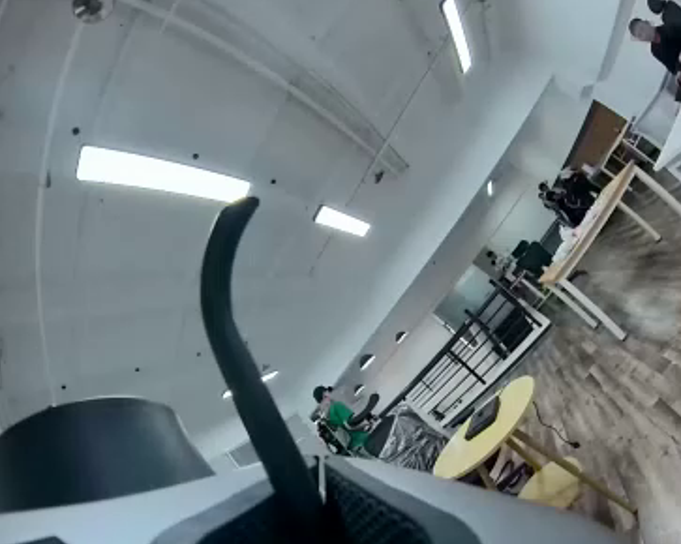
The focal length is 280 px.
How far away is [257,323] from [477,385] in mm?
4193

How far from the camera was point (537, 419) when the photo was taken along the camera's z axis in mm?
2047

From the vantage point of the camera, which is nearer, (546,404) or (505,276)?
(546,404)

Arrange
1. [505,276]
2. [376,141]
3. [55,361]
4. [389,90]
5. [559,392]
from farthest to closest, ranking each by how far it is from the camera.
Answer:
[505,276], [376,141], [389,90], [55,361], [559,392]

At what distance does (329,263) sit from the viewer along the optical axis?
5311mm

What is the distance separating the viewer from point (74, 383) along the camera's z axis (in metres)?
2.639

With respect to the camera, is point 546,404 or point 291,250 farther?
point 291,250

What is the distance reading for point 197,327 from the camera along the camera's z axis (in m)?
3.940

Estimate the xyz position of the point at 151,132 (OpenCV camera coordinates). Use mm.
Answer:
(-1583, -1263, 2070)

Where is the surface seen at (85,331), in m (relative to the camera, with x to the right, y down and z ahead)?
(-3.009, 0.593, 2.548)

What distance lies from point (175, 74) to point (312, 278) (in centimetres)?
390.8

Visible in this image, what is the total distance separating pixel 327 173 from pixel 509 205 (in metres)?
4.782

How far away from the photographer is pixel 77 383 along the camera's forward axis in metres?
2.694

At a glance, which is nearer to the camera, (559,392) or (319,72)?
(559,392)

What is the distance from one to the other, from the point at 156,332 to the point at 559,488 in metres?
4.415

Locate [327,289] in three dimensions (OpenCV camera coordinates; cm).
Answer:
(-26.2, 35.4, 570.0)

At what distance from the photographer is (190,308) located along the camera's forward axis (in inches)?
143.61

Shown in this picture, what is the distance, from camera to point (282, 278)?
4.738m

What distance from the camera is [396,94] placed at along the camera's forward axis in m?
3.671

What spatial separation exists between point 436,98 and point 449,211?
181.8 cm

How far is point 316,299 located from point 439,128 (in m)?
3.937

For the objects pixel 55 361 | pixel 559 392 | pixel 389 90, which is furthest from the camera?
pixel 389 90

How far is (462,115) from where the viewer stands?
175.14 inches
